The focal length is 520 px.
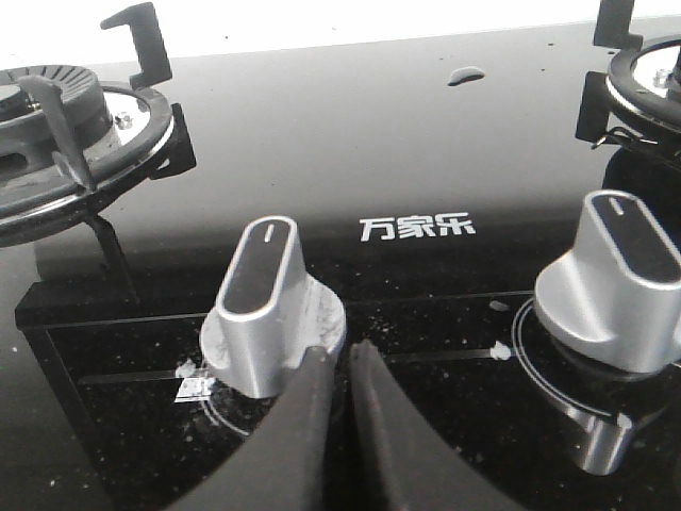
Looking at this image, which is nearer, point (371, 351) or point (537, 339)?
point (371, 351)

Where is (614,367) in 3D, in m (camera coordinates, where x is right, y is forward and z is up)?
(0.079, 0.153, -0.039)

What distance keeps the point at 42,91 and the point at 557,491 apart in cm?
24.7

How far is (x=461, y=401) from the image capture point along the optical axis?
14.9 cm

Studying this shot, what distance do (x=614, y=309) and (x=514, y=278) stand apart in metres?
0.052

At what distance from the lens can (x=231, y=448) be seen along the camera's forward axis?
14.3 centimetres

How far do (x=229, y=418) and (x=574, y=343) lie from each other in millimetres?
101

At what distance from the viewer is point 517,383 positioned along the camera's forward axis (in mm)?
152

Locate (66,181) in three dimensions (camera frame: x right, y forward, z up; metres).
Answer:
(-0.133, 0.255, 0.025)

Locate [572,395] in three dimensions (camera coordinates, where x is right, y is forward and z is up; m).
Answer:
(0.065, 0.148, -0.045)

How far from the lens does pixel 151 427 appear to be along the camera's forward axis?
0.152 metres

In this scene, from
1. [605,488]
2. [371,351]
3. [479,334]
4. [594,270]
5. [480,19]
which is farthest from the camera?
[480,19]

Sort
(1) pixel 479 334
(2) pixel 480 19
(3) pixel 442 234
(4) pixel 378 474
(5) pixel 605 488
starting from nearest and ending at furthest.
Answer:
1. (4) pixel 378 474
2. (5) pixel 605 488
3. (1) pixel 479 334
4. (3) pixel 442 234
5. (2) pixel 480 19

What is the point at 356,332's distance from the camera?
0.174 meters

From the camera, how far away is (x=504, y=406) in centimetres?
14.7

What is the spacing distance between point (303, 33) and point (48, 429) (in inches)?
17.82

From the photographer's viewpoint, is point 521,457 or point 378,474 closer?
point 378,474

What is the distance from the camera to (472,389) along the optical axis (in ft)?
0.500

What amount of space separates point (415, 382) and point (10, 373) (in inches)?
5.21

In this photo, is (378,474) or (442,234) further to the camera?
(442,234)

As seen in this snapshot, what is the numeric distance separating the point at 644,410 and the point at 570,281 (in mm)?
39

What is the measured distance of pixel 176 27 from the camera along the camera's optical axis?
0.519 meters

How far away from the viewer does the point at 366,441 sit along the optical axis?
7.9cm
